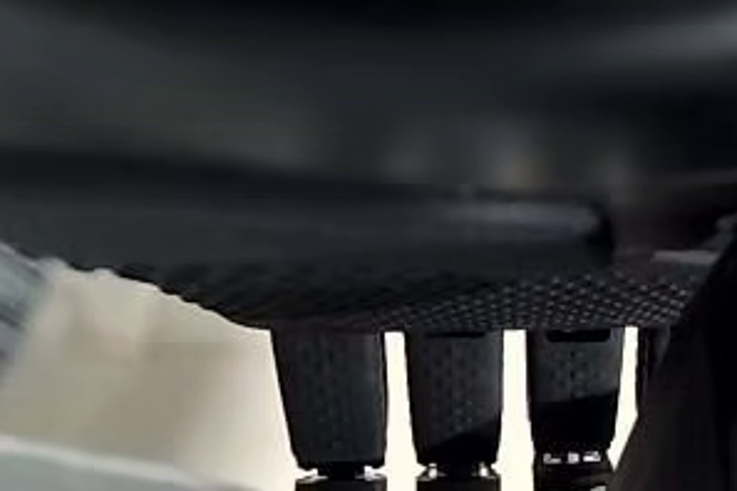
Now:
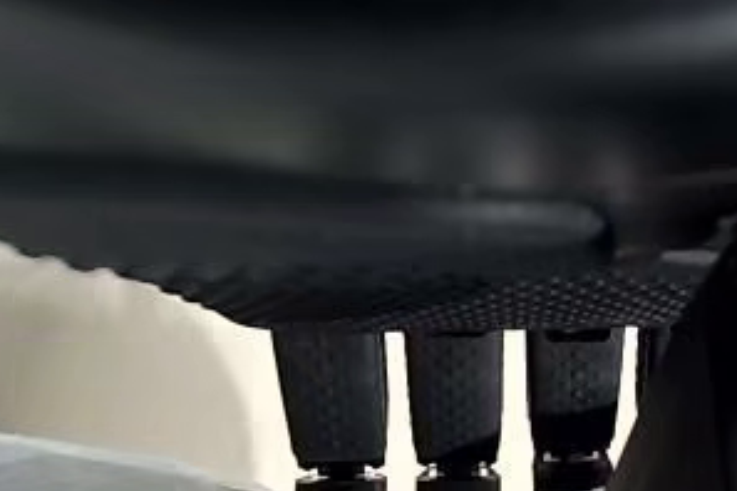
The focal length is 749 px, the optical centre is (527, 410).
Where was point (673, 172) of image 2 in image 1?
on the gripper
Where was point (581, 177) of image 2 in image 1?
on the gripper
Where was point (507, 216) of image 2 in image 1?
on the gripper
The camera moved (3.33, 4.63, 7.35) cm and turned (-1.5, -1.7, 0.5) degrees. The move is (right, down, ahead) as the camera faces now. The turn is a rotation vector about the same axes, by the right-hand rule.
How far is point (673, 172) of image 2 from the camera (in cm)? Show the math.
Match in image 1: it moves with the camera, so can't triangulate
Depth by eye ≈ 6.4 cm
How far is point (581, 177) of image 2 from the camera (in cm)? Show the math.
Match in image 1: it moves with the camera, so can't triangulate
Depth by eye ≈ 6.4 cm
